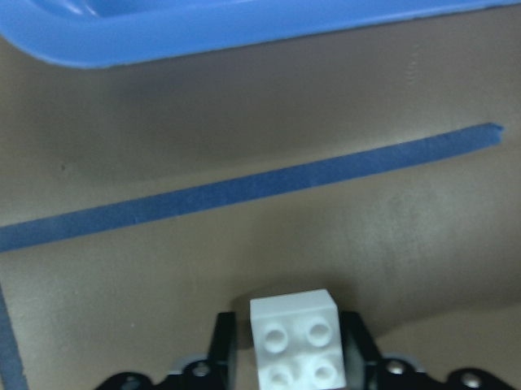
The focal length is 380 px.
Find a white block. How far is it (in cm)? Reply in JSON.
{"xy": [295, 328], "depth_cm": 14.0}
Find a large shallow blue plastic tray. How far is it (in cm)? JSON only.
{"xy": [71, 32], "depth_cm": 11.9}
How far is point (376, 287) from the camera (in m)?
0.16
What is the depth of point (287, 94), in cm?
15.5
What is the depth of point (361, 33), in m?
0.15
